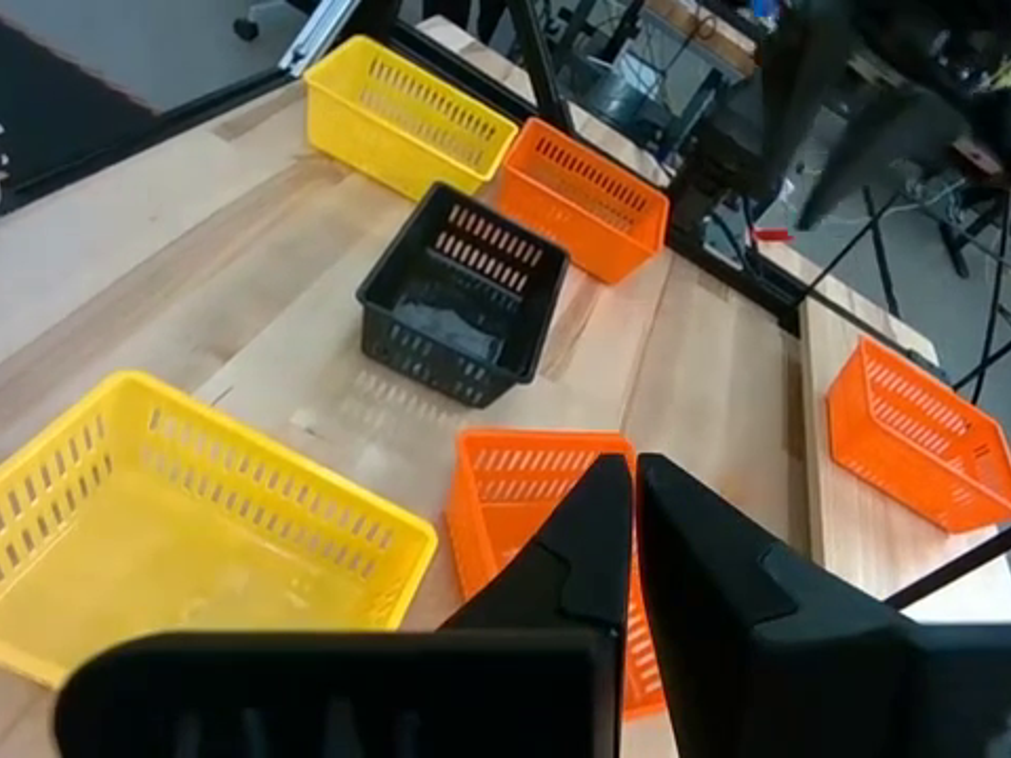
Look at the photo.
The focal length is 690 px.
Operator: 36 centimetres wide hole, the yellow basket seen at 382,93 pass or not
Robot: yes
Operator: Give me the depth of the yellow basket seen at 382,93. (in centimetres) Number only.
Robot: 59.9
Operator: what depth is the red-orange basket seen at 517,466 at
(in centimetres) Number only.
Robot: 39.4
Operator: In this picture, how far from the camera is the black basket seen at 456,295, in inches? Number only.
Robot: 19.9
